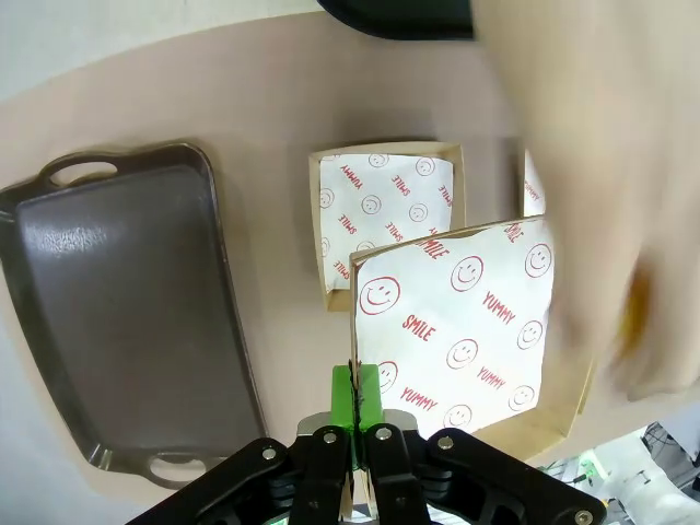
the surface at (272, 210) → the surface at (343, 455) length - 28.7 cm
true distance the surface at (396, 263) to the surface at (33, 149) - 41.7 cm
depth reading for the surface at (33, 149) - 31.4 cm
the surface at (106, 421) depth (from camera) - 42.2 cm
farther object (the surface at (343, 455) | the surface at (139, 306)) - the surface at (139, 306)
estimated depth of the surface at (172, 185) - 33.9 cm
